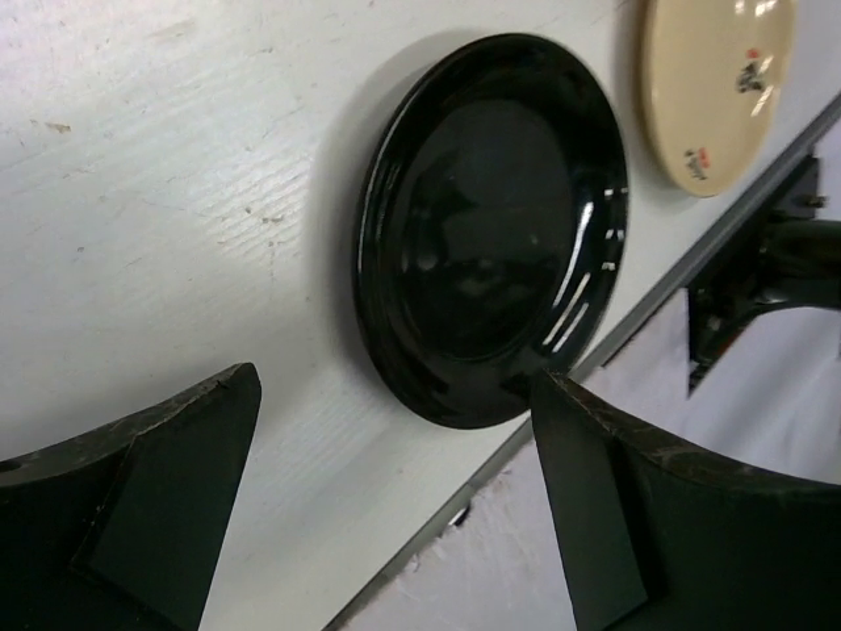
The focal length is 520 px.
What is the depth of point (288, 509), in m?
0.186
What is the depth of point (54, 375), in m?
0.131
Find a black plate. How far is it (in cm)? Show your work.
Location: (494, 203)
Opposite edges: (462, 428), (518, 35)
Apparent size = √((518 - 462)² + (428 - 35)²) = 397 px
Real size ≈ 14.5 cm
Depth = focal length · real size / apparent size = 520 · 14.5 / 397 = 19.0 cm
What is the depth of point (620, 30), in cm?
23.4
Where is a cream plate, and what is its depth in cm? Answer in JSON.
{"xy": [716, 55], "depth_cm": 29.0}
